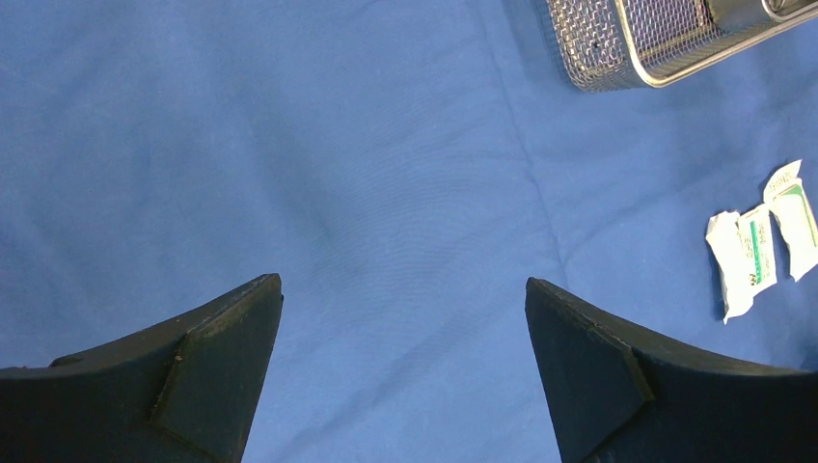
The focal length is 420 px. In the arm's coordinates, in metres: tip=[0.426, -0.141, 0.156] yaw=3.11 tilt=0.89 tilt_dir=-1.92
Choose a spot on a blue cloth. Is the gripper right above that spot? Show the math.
Blue cloth: pixel (356, 145)
Spot straight below the gripper: (331, 254)
Gap right in the picture ≈ 0.017 m
Gap up in the picture ≈ 0.072 m
Picture right, in the arm's axes = (cos(yaw), sin(yaw)) = (cos(3.11), sin(3.11)) = (-1.000, 0.032)
Picture up, in the arm's axes = (-sin(yaw), cos(yaw)) = (-0.032, -1.000)
Move = gap right * picture right + gap up * picture up = 0.017 * (-1.000, 0.032) + 0.072 * (-0.032, -1.000) = (-0.019, -0.071) m
Target = tip + move = (0.426, -0.141) + (-0.019, -0.071) = (0.407, -0.212) m
Distance to move = sqrt((-0.019)^2 + (-0.071)^2) = 0.073 m
Lined up (within 0.02 m)? 0.073 >= 0.02, so no
